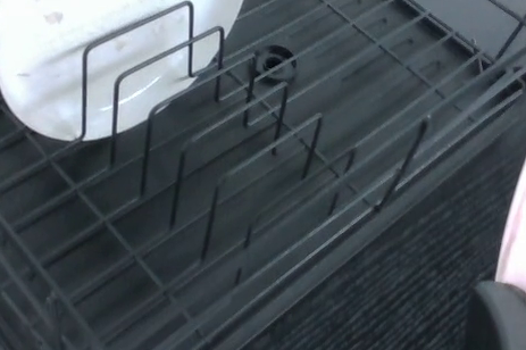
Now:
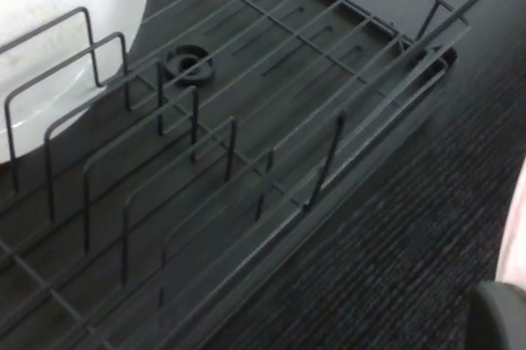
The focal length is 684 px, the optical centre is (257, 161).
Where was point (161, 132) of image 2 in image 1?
[246, 124]
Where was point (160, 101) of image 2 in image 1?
[250, 94]
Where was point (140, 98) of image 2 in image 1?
[227, 90]
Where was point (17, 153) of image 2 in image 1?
[118, 129]
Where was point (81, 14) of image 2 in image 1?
[186, 7]
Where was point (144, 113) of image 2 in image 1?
[230, 104]
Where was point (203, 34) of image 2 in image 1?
[289, 36]
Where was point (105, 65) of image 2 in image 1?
[200, 57]
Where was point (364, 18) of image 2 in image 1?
[445, 34]
